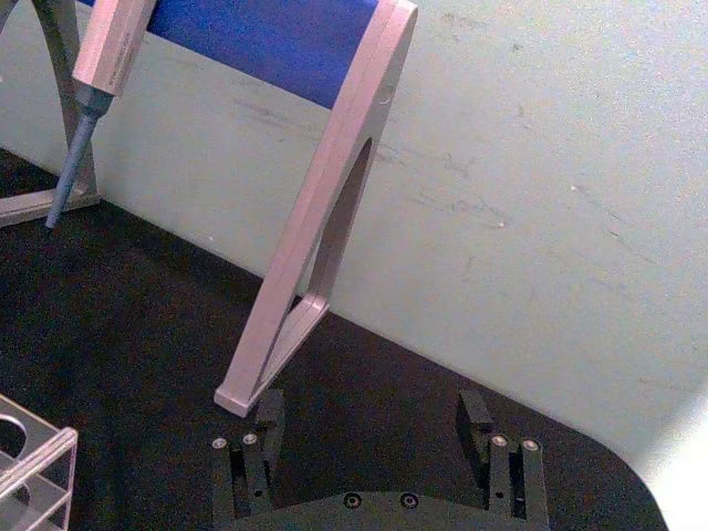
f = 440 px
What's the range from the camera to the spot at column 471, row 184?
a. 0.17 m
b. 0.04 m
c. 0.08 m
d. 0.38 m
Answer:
d
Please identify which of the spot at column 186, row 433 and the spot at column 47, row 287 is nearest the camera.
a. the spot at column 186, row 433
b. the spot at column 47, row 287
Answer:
a
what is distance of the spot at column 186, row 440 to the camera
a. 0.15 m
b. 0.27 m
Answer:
b
